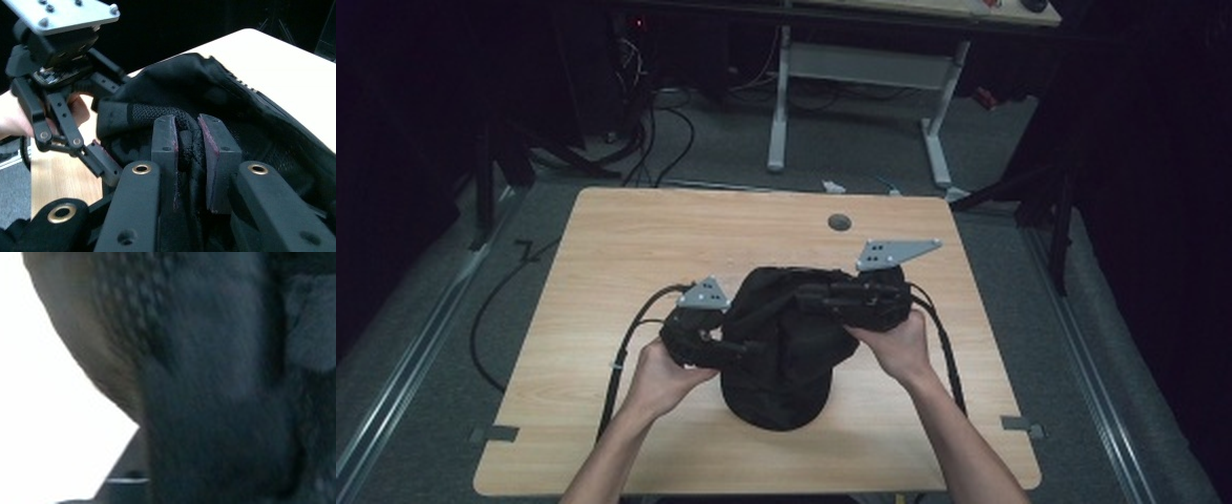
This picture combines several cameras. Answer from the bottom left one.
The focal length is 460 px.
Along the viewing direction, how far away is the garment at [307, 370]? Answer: 3.6 inches
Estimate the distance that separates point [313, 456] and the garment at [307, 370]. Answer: 0.7 inches
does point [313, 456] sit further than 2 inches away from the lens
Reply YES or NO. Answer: YES
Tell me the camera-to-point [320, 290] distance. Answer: 3.7 inches
